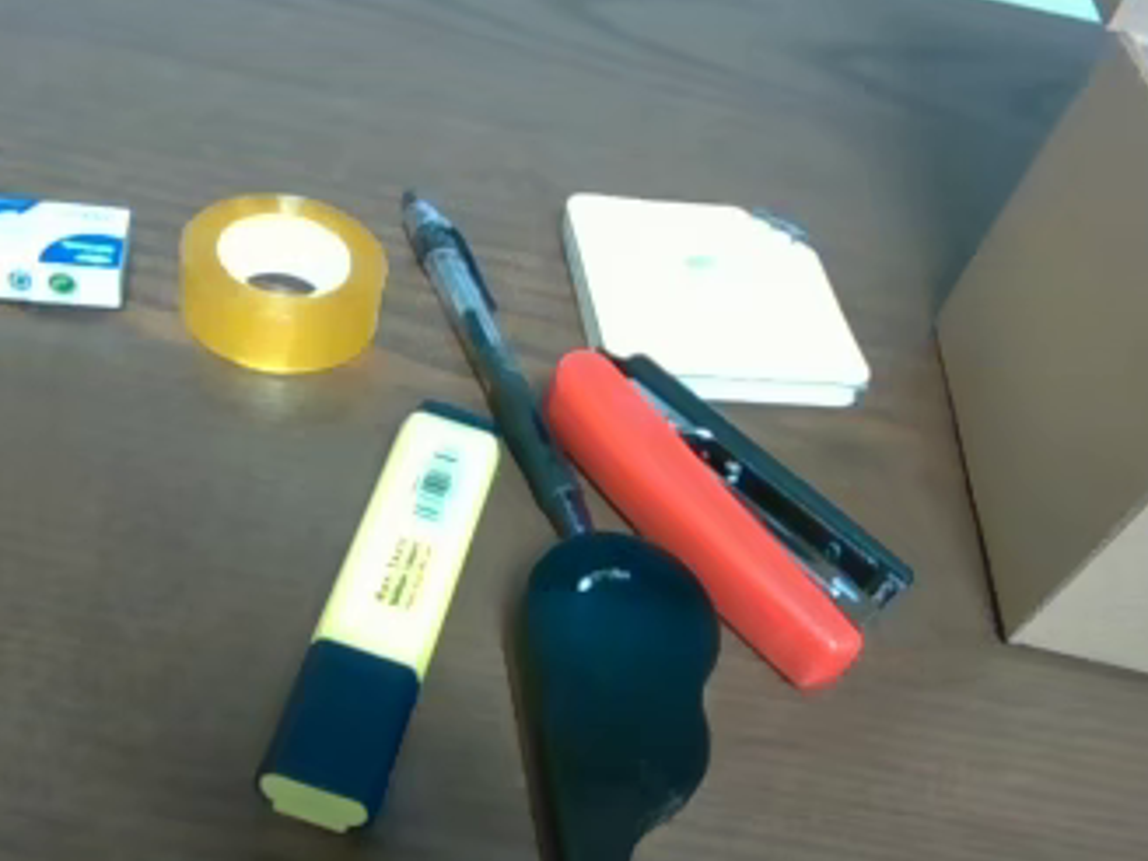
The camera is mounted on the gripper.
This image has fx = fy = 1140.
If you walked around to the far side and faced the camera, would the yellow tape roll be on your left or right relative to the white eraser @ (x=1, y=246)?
Left
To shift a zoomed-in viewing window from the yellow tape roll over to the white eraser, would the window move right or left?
Left
